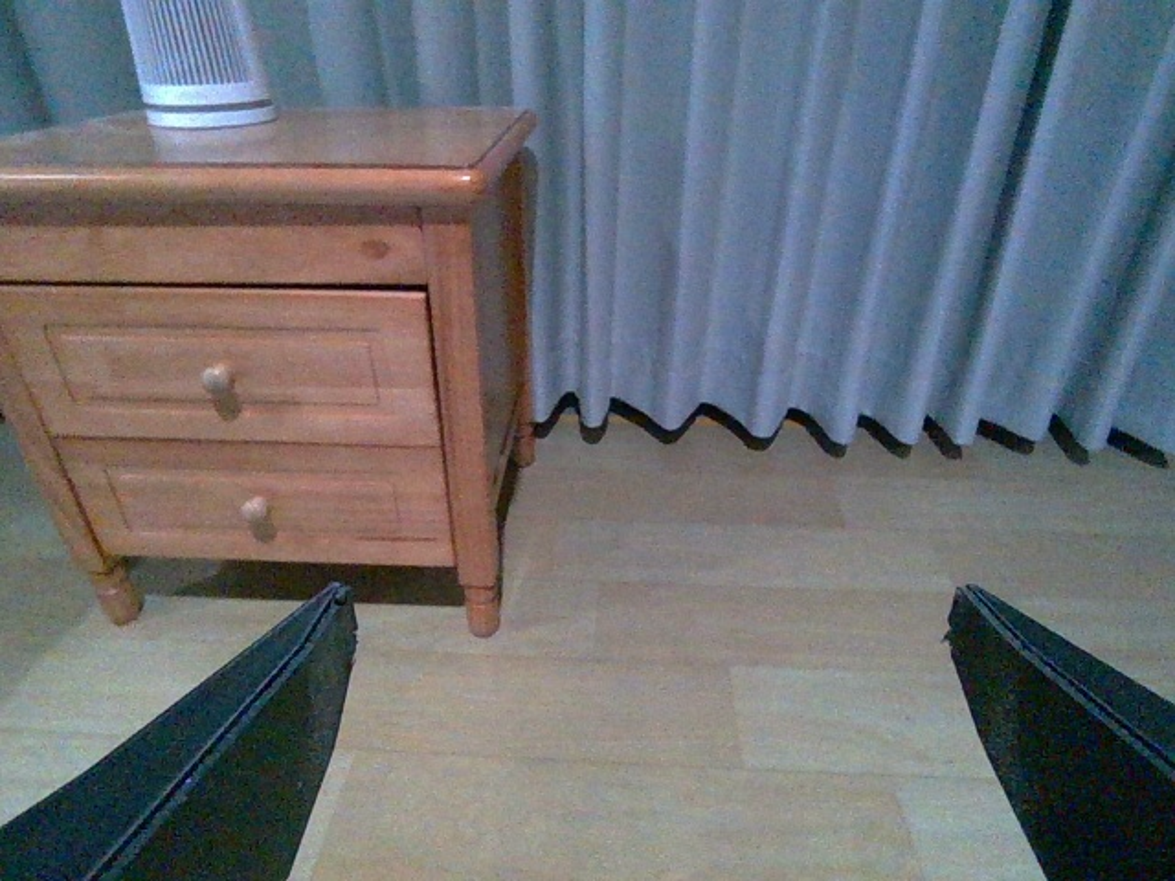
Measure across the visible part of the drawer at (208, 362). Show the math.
True size: about 36.6 cm
Edge pixels: (17, 357), (432, 369)
Apparent size = sqrt((432 - 17)^2 + (369 - 357)^2) = 415 px
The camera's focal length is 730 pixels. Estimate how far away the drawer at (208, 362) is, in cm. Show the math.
Distance from the camera = focal length * true size / apparent size = 730 * 36.6 / 415 = 64.4 cm
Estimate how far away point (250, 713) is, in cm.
7.5
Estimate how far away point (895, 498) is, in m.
1.070
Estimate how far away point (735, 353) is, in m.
1.072
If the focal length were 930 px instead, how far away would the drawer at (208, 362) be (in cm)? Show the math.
Distance from the camera = focal length * true size / apparent size = 930 * 36.6 / 415 = 82.0 cm
